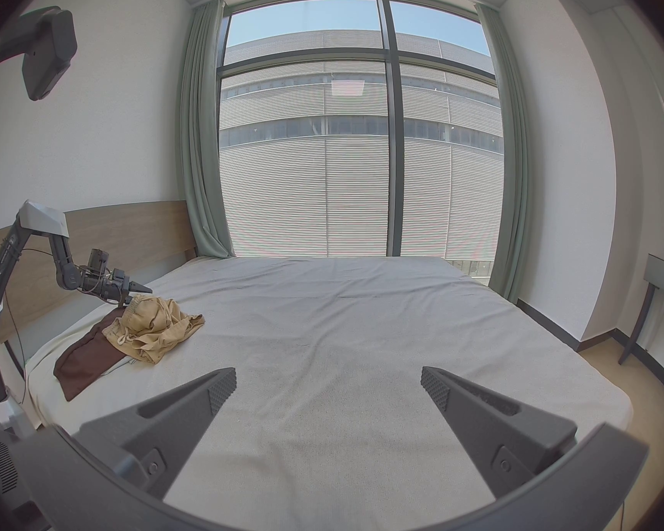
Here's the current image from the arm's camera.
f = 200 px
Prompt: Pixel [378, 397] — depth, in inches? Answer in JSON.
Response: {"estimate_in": 13.8}

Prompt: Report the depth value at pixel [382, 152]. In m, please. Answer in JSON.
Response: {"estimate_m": 1.398}

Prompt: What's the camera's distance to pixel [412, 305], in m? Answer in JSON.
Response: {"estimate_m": 0.728}

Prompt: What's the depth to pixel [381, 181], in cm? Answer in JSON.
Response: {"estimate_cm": 145.8}

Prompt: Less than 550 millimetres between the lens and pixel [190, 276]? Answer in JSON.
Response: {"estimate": false}

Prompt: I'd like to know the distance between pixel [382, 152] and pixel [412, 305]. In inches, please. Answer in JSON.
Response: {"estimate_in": 48.3}

